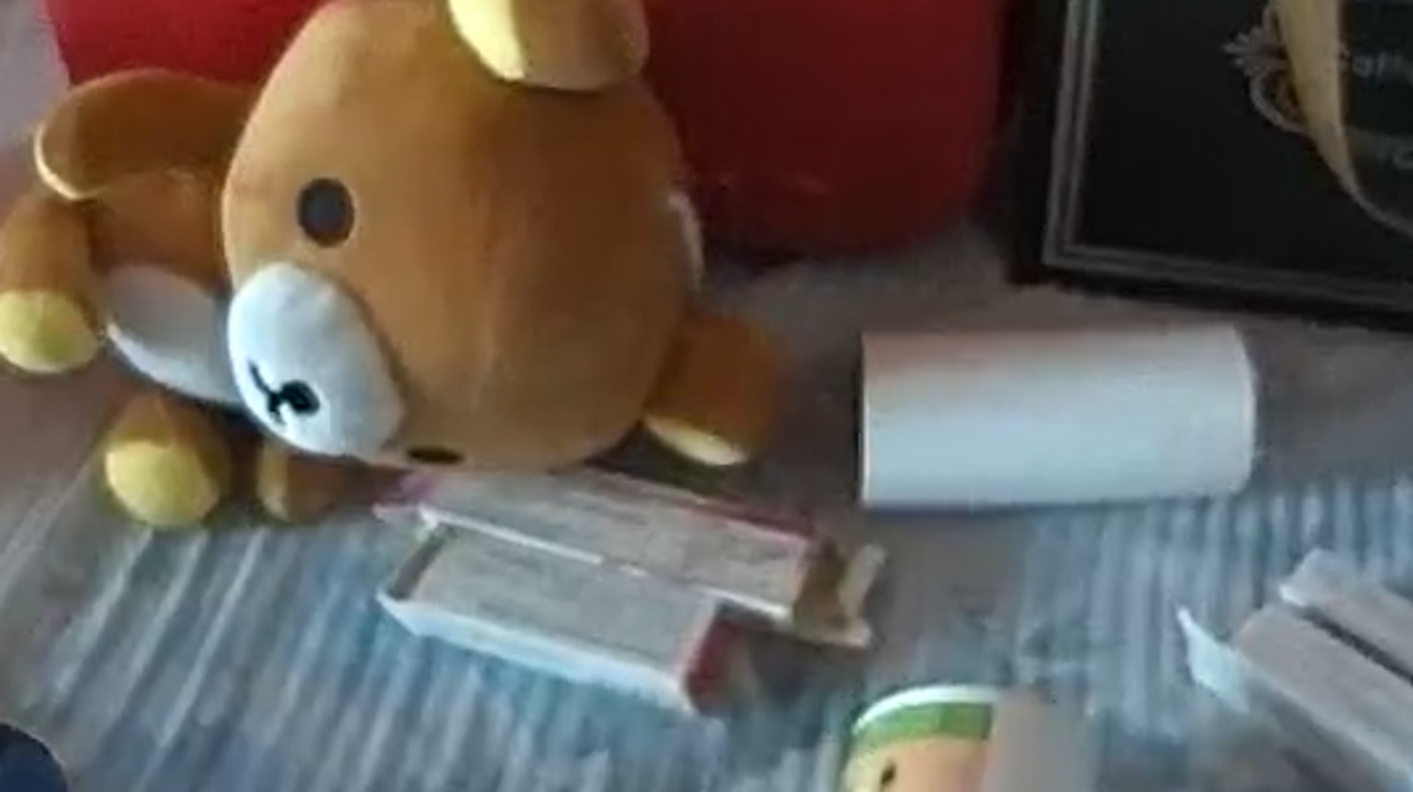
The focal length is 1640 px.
**To stop the cardboard tube at [975, 418] from being pushed sideways into the teddy bear at [415, 252], which side of the cardboard tube at [975, 418] should a stopper go on, right or left, as the camera sees it?**
Left.

**If the robot pushed the cardboard tube at [975, 418] sideways toward the teddy bear at [415, 252], would it push to the right or left, as seen by the camera?**
Left.

